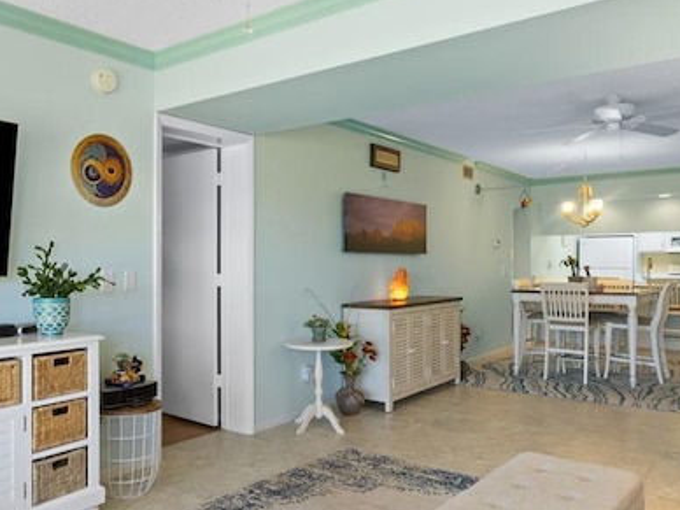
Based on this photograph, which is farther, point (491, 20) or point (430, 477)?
point (430, 477)

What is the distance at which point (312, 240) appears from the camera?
192 inches

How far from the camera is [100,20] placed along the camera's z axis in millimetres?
3020

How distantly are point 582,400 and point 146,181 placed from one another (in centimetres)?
415

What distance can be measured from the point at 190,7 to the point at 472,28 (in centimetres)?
133

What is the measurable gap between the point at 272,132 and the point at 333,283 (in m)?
1.41

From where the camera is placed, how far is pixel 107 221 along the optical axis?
3.30 m

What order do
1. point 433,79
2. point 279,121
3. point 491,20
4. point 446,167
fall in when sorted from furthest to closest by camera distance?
point 446,167 → point 279,121 → point 433,79 → point 491,20

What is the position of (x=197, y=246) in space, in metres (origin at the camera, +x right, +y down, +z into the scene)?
(-1.09, -0.06, 4.52)

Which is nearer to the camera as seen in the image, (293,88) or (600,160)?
(293,88)

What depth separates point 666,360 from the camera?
7130mm

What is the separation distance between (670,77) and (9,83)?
4.06m

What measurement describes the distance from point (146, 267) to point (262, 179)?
4.03 feet

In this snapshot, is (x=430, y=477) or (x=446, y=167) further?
(x=446, y=167)

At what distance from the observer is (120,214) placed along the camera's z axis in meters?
3.37

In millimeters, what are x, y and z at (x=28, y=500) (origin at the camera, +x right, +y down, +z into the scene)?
(-1330, 1049, 2418)

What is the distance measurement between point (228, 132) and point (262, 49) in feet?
3.49

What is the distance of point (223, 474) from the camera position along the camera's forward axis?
11.1 feet

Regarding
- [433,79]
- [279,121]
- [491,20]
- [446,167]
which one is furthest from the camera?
[446,167]

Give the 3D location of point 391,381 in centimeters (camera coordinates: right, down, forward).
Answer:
(41, 104, 496)

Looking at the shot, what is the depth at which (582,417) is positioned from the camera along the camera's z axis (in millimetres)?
4843

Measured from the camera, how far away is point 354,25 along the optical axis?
2.85 m

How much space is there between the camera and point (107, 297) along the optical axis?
329 centimetres
